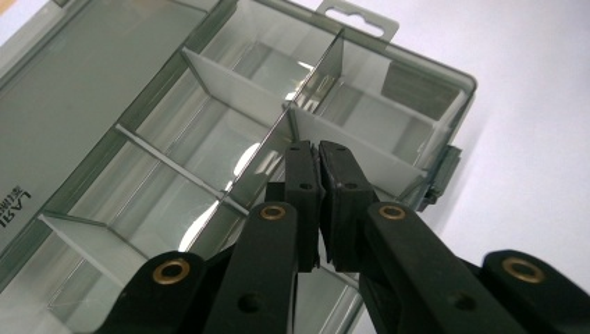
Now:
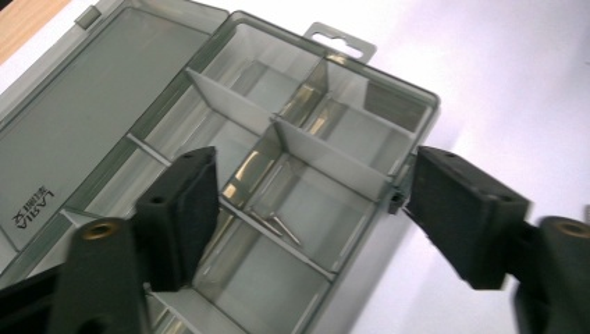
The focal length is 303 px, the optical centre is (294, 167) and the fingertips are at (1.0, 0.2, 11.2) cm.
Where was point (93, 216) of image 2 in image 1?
[79, 220]
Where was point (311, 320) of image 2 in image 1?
out of view
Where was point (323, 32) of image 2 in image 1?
[338, 8]
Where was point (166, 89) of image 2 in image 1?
[159, 73]
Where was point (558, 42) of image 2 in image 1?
out of view
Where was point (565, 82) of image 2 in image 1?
out of view
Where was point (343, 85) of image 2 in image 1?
[358, 68]
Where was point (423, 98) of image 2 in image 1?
[457, 81]
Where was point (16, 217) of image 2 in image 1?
out of view
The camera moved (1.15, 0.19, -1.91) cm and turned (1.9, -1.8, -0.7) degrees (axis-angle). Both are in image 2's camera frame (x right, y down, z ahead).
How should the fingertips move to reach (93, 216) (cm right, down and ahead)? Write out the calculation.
In image 1: (79, 220)
Lens distortion: small
Corrected for the turn = (79, 220) rotated by (-1.9, 1.8, 0.7) degrees = (91, 227)
Parallax in y = 227 − 216 = 11 px
Pixels from centre = 227 − 167 = 60 px
Depth = (focal length × move down − pixels from centre × move ahead) ÷ parallax = (303 × 0.19 − 60 × (-1.91)) ÷ 11 = (57.57 − (-114.6)) ÷ 11 = 172.17 ÷ 11 = 15.7 cm
Right of the camera = (x − centre x) × depth ÷ focal length = (93 − 294) × 15.7 ÷ 303 = -10.4 cm
Down from the camera = (y − centre y) × depth ÷ focal length = (216 − 167) × 15.7 ÷ 303 = 2.5 cm
Offset = (right, down, depth) − fingertips = (-10.4, 2.5, 15.7) − (1.0, 0.2, 11.2) = (-11.4, 2.3, 4.5) cm
Would the fingertips close on that exact spot? no
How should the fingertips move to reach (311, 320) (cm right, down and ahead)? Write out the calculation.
In image 1: out of view, so can't triangulate
Depth by eye ≈ 11.9 cm
Right of the camera = (x − centre x) × depth ÷ focal length = (311 − 294) × 11.9 ÷ 303 = 0.7 cm
Down from the camera = (y − centre y) × depth ÷ focal length = (320 − 167) × 11.9 ÷ 303 = 6.0 cm
Offset = (right, down, depth) − fingertips = (0.7, 6.0, 11.9) − (1.0, 0.2, 11.2) = (-0.3, 5.8, 0.7) cm
Would the fingertips close on that exact spot? no
